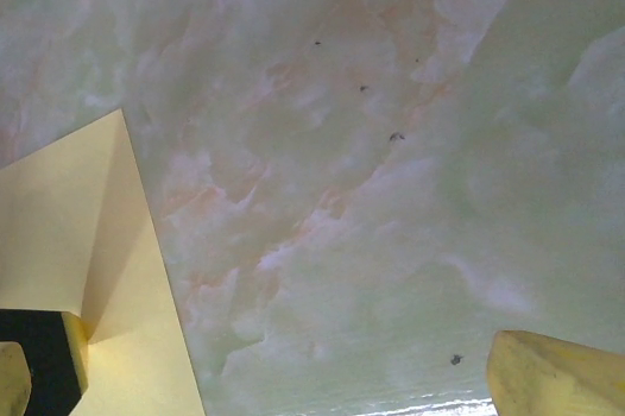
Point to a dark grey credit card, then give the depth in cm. I can't spot any dark grey credit card.
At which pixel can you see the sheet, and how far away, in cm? column 132, row 285, 20 cm
